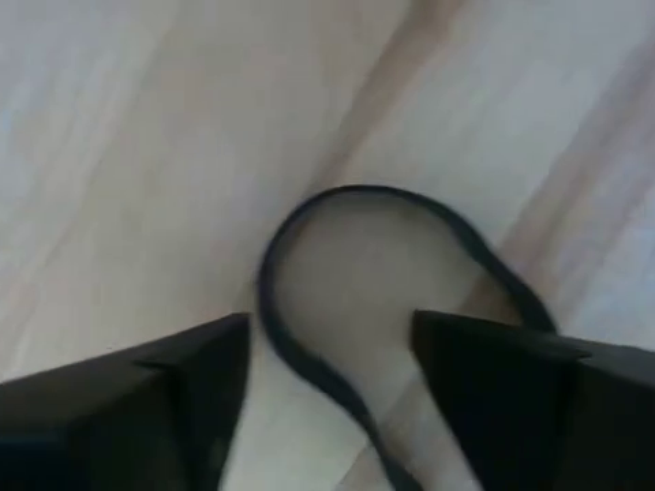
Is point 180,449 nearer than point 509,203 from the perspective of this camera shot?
Yes

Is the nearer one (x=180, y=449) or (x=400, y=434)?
(x=180, y=449)

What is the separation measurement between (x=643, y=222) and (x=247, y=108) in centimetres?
8.3

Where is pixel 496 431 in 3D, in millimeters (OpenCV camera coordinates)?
(28, 31, 76)

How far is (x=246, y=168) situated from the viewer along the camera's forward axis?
0.093m

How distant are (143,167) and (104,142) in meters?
0.010

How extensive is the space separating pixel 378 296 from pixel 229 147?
45 millimetres

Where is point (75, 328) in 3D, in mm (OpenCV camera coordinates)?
(-60, 20, 100)

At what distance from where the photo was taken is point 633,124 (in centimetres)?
9.1

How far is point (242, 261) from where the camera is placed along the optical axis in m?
0.096

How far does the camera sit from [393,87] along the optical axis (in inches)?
3.53

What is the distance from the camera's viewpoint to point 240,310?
98 mm

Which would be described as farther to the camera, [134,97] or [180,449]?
[134,97]

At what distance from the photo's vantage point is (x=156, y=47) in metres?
0.088

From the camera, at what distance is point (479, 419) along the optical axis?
0.080 meters

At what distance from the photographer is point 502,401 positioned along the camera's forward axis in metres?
0.073

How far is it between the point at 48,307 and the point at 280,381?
0.190 ft

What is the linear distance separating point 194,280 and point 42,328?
0.132ft

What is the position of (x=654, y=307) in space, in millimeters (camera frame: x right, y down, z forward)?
(68, 13, 97)

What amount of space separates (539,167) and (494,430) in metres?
0.051

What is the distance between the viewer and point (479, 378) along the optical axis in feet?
0.257
